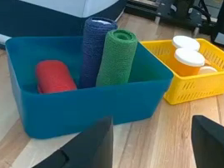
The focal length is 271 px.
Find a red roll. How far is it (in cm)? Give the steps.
Location: (56, 76)
Edge pixels: (37, 78), (69, 74)
Apparent span = sqrt((69 - 37)**2 + (78 - 74)**2) = 32 px
Real span ~ 4.0 cm
Distance = focal length * real span / apparent span = 271 * 4.0 / 32 = 33.9 cm
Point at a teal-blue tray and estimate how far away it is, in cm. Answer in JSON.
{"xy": [88, 104], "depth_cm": 29.1}
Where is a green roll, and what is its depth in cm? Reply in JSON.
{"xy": [117, 58], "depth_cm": 31.2}
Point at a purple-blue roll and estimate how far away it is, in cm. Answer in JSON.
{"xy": [96, 48], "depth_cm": 33.8}
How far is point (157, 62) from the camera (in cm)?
37.0
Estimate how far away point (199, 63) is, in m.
0.387
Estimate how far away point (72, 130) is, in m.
0.307
